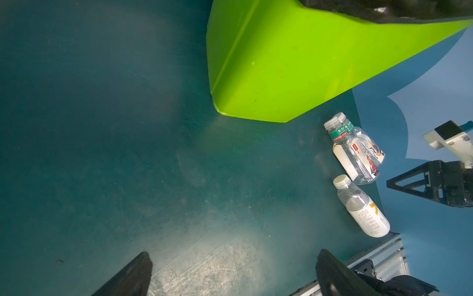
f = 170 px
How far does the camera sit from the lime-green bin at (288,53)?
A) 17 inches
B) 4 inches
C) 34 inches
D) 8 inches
D) 8 inches
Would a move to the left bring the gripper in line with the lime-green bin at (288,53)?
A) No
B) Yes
A) No
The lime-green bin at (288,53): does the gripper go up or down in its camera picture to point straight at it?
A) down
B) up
B) up
